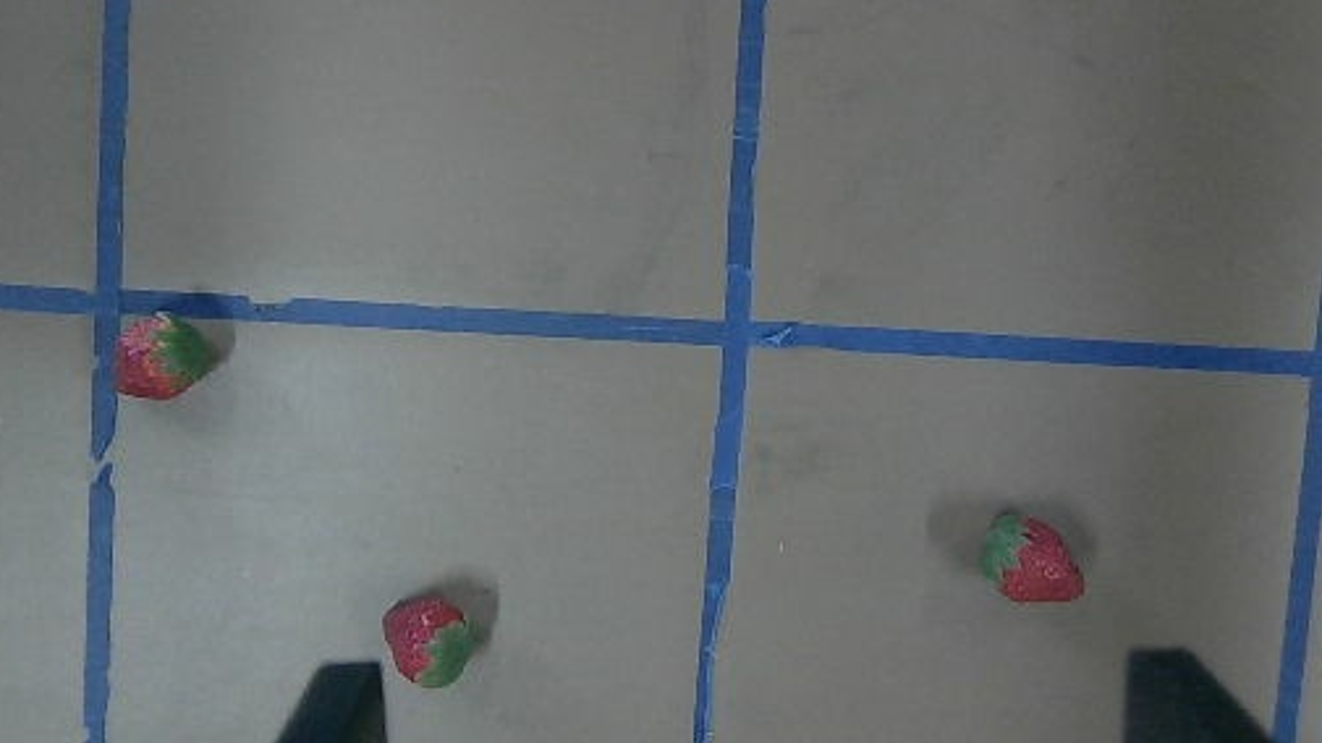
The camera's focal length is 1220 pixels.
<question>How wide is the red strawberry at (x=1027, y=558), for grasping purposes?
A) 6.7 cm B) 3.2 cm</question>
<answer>B</answer>
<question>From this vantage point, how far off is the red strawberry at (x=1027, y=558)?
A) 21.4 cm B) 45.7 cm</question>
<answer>B</answer>
